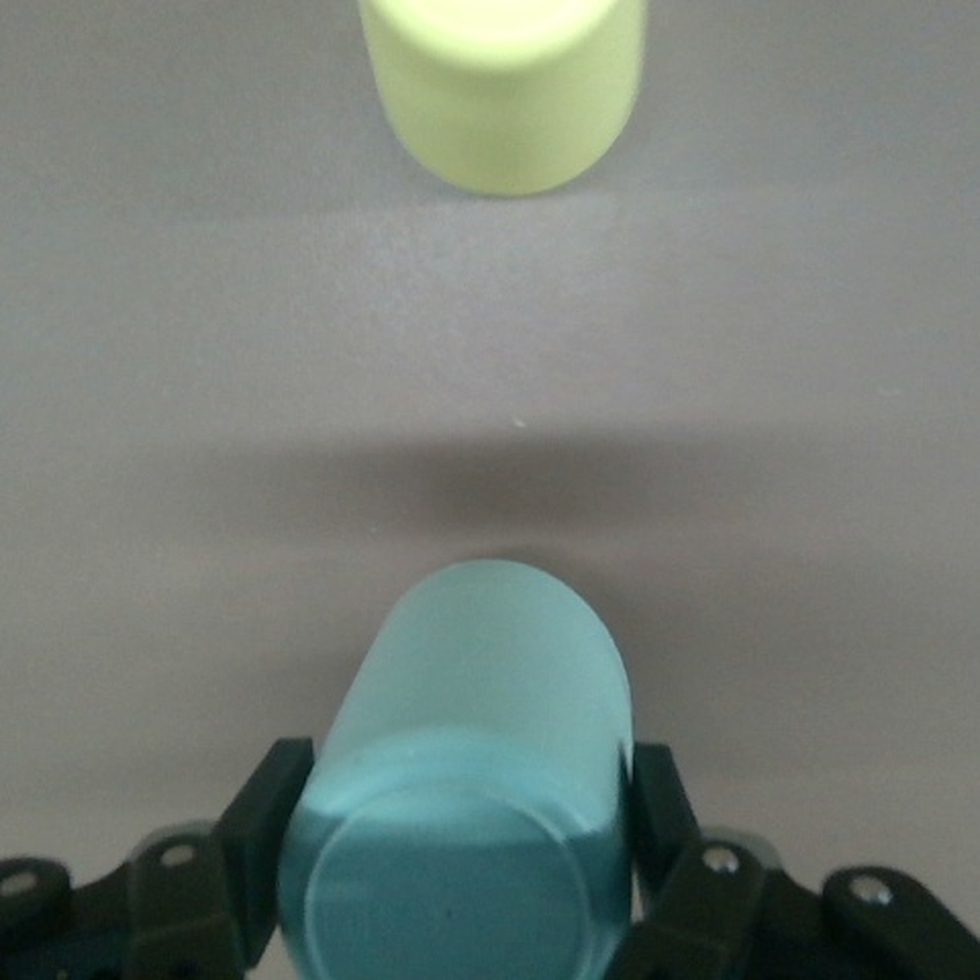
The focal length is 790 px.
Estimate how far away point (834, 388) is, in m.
0.240
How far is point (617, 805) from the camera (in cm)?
13.3
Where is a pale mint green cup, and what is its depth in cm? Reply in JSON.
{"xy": [454, 852], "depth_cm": 12.2}
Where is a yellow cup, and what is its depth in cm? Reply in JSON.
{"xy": [509, 96], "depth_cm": 16.5}
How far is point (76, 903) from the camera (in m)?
0.108
